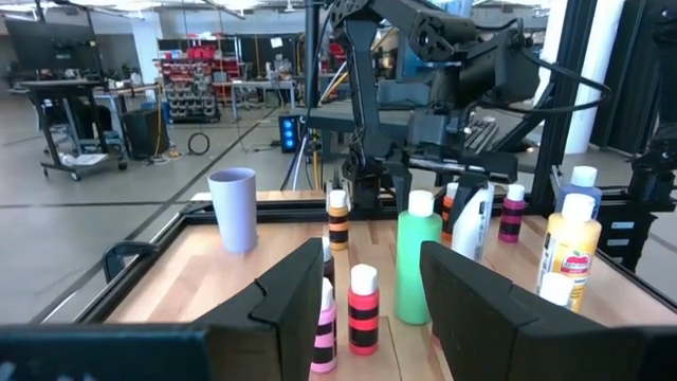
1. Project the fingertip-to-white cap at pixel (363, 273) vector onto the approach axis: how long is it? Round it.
21cm
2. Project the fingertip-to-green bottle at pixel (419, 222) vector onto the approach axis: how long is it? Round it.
25cm
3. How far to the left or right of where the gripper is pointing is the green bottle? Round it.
right by 8cm
